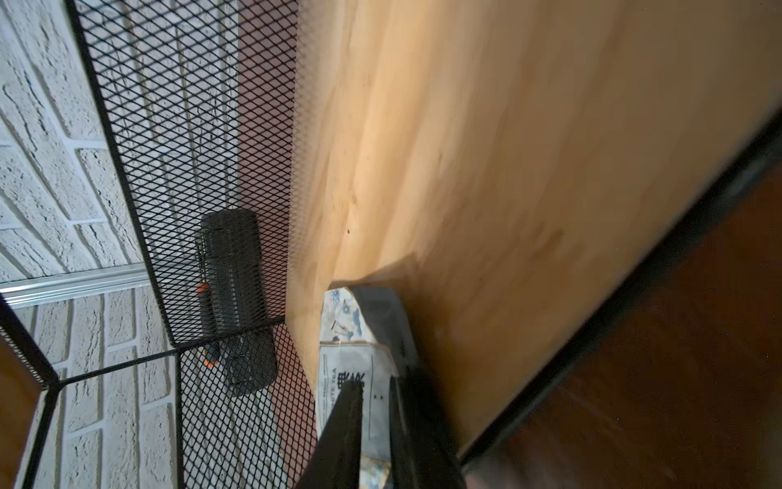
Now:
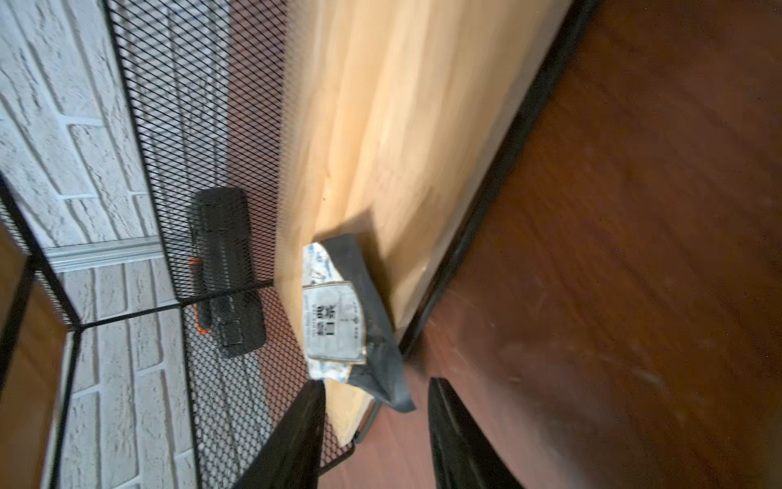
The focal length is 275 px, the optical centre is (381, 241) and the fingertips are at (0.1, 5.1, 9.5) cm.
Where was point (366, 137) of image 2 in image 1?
[417, 148]
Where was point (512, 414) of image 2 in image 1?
out of view
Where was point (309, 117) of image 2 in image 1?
[327, 124]
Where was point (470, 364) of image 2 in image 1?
out of view
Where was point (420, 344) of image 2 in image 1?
[511, 457]
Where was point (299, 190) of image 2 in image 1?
[315, 218]
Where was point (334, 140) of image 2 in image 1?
[360, 155]
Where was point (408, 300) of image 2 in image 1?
[487, 394]
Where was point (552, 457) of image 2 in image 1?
out of view
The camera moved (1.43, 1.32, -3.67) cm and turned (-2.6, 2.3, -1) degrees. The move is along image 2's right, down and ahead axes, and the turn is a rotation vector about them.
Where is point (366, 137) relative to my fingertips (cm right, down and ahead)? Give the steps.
Match in image 1: (417, 148)
Lens distortion: small
With the camera's turn undone = (417, 148) rotated by (2.6, -2.3, 1) degrees = (408, 135)
Parallax in x = 408 - 366 = 42 px
Pixels from centre = 408 - 381 = 27 px
Depth = (focal length * move right - pixels from centre * move ahead) / parallax = (275 * 1.43 - 27 * (-3.67)) / 42 = (393.25 - (-99.09)) / 42 = 492.34 / 42 = 11.7 cm
Right of the camera: about -0.6 cm
Down from the camera: about -4.2 cm
From the fingertips = (right, down, depth) - fingertips = (-0.6, -4.2, 11.7) - (0.1, 5.1, 9.5) = (-0.7, -9.3, 2.2) cm
Is that point where the fingertips would close? no
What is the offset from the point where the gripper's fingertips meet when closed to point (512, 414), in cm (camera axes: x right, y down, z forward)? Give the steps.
Match in image 1: out of view, so can't triangulate
Depth: about 8.9 cm
Right of the camera: about 4.3 cm
Down from the camera: about 5.2 cm
From the fingertips = (right, down, depth) - fingertips = (4.3, 5.2, 8.9) - (0.1, 5.1, 9.5) = (4.2, 0.1, -0.6) cm
Is that point where the fingertips would close? maybe
